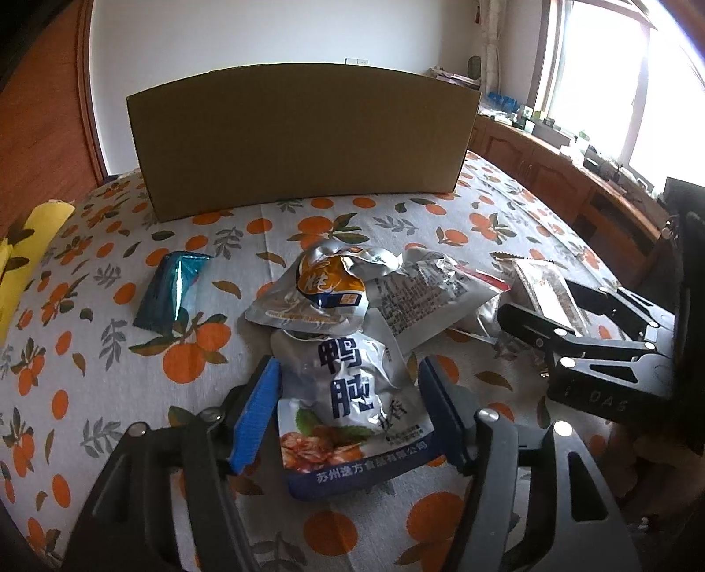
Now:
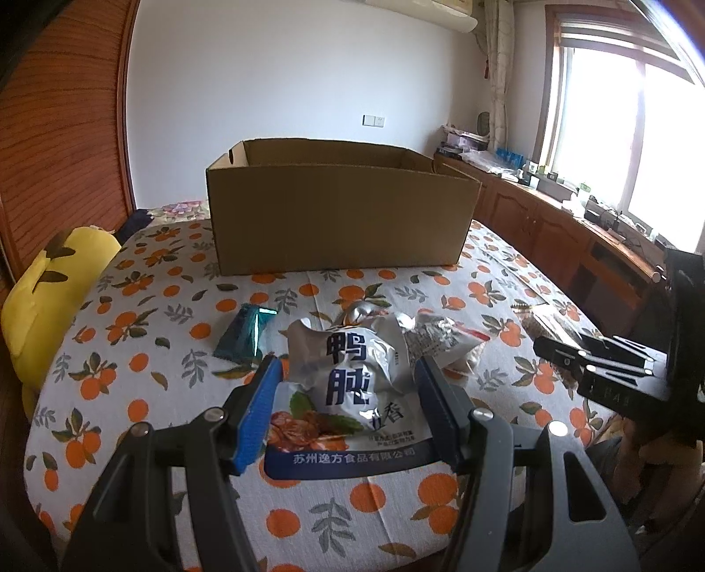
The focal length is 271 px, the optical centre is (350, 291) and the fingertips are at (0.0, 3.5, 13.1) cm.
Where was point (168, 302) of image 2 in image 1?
[99, 264]
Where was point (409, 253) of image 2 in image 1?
[392, 179]
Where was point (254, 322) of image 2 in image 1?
[176, 273]
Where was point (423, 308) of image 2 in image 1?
[413, 243]
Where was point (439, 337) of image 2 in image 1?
[439, 282]
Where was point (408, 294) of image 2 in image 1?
[392, 225]
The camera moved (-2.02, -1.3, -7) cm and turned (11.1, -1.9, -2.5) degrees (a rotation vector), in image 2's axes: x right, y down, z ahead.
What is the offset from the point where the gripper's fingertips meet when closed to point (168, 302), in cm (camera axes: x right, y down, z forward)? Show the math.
Same point in image 1: (99, 264)
Lens distortion: too large to triangulate
Depth by eye ≈ 23.4 cm
Right of the camera ≈ -18.8 cm
Down from the camera ≈ 1.2 cm
Offset = (right, down, depth) − fingertips = (-18.8, 1.2, 23.4) − (0.0, 3.5, 13.1) = (-18.8, -2.3, 10.3) cm
Between the fingers? no
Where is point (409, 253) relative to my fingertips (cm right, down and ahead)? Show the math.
Same point in image 1: (392, 179)
Lens distortion: too large to triangulate
Depth by eye ≈ 32.0 cm
Right of the camera ≈ 7.1 cm
Down from the camera ≈ -4.6 cm
Offset = (right, down, depth) − fingertips = (7.1, -4.6, 32.0) − (0.0, 3.5, 13.1) = (7.1, -8.1, 18.9) cm
Between the fingers? no
